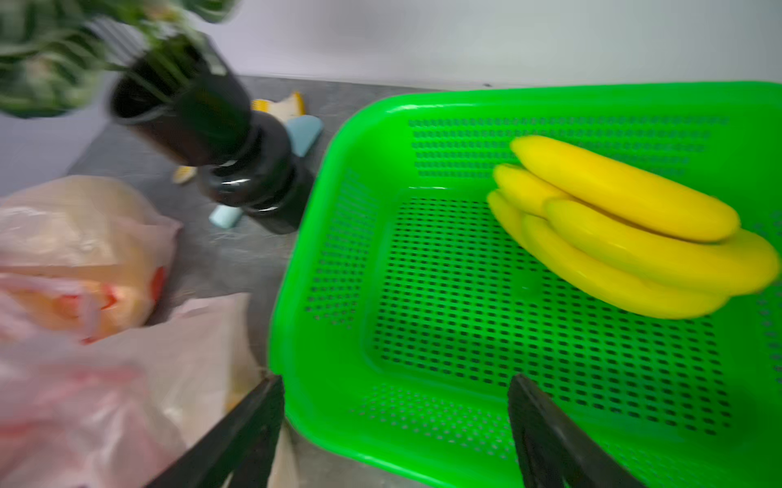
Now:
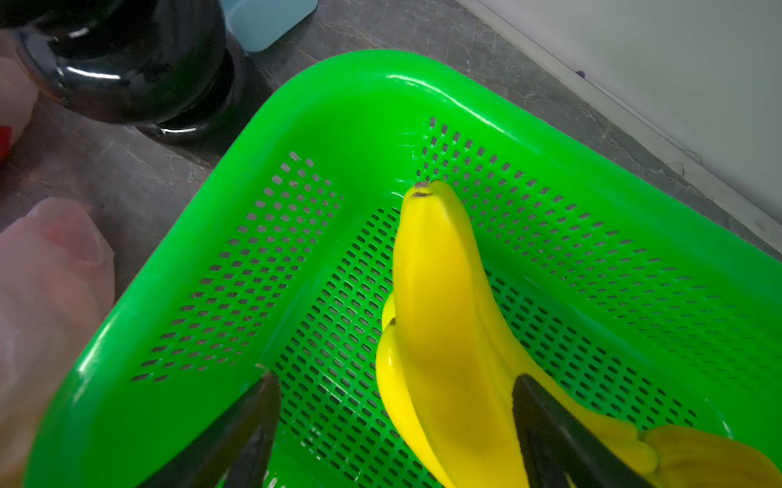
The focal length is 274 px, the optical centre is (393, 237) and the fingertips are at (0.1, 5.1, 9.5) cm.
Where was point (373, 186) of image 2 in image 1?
[393, 190]
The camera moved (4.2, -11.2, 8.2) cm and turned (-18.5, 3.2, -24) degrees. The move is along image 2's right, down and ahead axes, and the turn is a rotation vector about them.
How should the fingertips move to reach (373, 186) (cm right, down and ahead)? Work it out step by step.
Same point in image 1: (393, 190)
Lens distortion: small
With the camera's turn undone = (393, 190) rotated by (18.5, -3.2, 24) degrees = (418, 94)
Shift in y = 94 − 186 = -92 px
Pixels from centre = 94 − 237 = -143 px
Depth = (focal length × move down − pixels from centre × move ahead) ÷ shift = (274 × (-11.2) − (-143) × 8.2) ÷ (-92) = (-3068.8 − (-1172.6)) ÷ (-92) = -1896.2 ÷ (-92) = 20.6 cm
Right of the camera ≈ -1.5 cm
Down from the camera ≈ -3.6 cm
Offset = (right, down, depth) − fingertips = (-1.5, -3.6, 20.6) − (0.1, 5.1, 9.5) = (-1.6, -8.7, 11.1) cm
Would closing now pinch that exact spot? no
